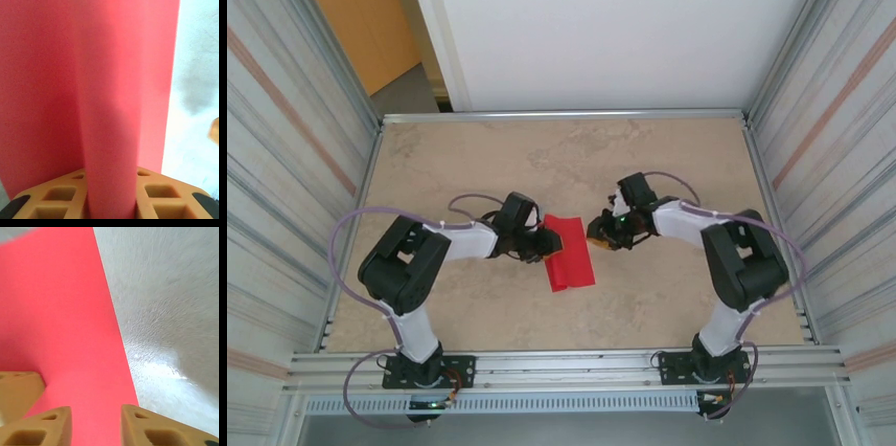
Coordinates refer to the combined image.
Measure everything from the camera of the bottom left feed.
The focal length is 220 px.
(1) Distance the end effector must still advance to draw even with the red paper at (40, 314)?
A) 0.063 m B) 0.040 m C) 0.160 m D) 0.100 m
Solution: A)
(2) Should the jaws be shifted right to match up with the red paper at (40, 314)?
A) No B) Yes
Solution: A)
